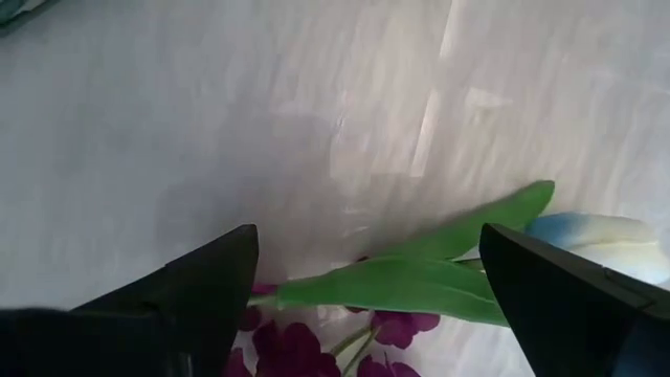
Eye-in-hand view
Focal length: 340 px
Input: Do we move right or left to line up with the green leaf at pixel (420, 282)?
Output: right
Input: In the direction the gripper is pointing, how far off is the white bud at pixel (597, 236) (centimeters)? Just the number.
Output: 1.0
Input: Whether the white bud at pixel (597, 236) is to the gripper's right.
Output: Yes.
